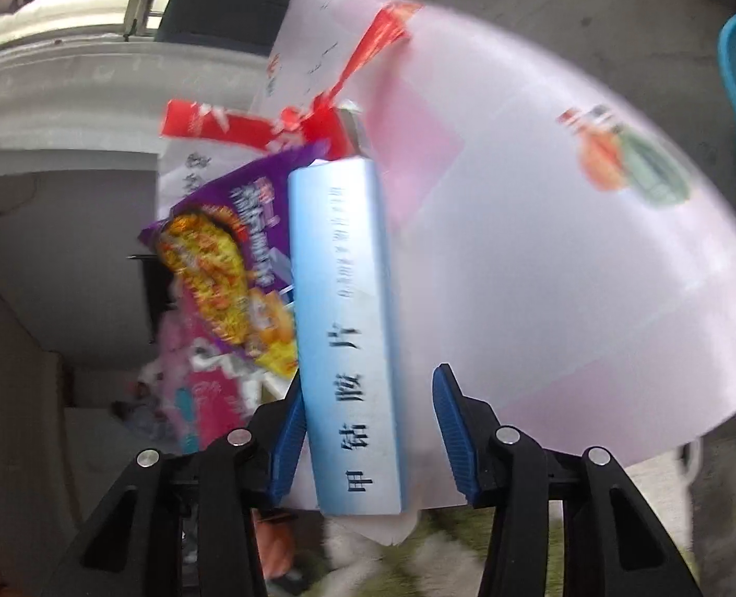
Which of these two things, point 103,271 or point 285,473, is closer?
point 285,473

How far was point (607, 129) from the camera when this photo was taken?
9.1 cm

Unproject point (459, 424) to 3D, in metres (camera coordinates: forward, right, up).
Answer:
(0.085, 0.026, -0.036)

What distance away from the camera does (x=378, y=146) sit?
213 mm

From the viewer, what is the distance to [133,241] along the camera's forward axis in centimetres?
209.9

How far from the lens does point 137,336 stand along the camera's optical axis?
281.3 centimetres

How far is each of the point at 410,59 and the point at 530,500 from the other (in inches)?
10.07

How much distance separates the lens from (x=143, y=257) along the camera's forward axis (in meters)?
2.230

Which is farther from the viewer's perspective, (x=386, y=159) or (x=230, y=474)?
(x=386, y=159)

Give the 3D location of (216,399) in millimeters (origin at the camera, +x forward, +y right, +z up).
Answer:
(1924, -1024, -684)

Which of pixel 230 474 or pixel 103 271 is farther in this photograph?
pixel 103 271

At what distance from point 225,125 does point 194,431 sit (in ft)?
7.333

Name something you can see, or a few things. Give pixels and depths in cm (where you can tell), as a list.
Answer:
- snack bag (228, 262)
- table (583, 293)
- red wrapper (249, 126): 21.4 cm

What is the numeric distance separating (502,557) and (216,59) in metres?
1.233

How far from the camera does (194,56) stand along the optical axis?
2.351ft

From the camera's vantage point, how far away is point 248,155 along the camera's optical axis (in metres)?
0.230

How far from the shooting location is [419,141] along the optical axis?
18.1 centimetres

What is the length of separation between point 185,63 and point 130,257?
2.100 m
